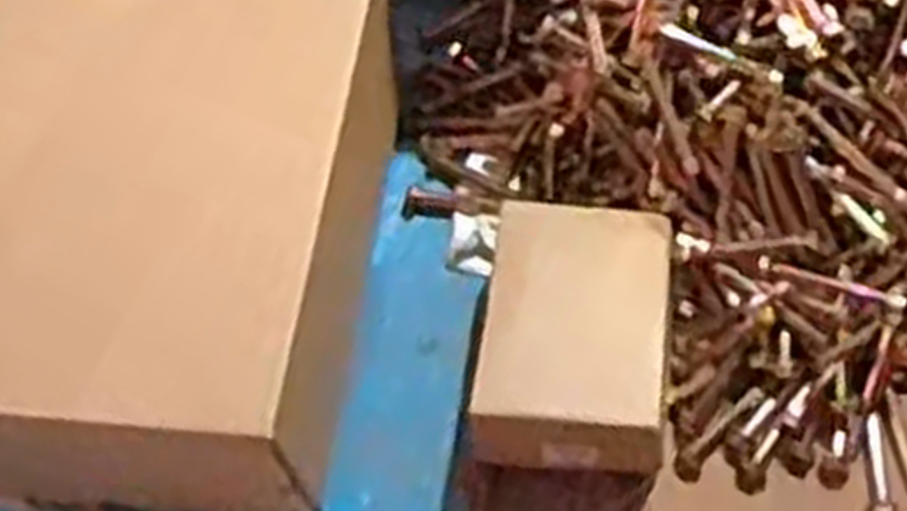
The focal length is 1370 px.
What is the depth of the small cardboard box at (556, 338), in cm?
103.2
